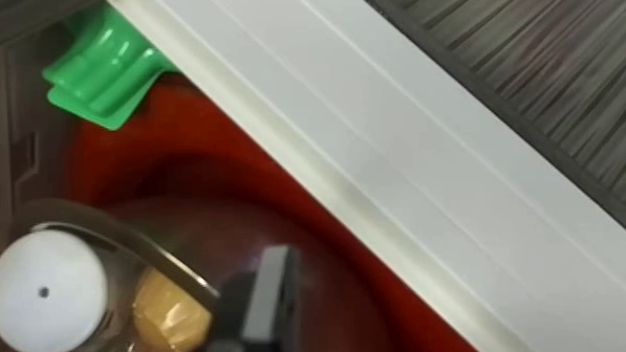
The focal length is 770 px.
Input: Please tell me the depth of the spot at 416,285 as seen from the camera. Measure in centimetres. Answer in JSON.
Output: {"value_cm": 22.3}
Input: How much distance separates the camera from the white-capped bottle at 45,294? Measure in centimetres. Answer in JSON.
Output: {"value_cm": 28.4}
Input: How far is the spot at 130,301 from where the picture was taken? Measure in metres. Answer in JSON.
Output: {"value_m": 0.295}
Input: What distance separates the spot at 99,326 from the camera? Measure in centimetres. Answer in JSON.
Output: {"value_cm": 28.6}
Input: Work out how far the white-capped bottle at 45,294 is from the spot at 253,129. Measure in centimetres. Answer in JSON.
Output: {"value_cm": 10.7}
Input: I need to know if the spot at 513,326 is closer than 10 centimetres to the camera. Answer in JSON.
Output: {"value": false}
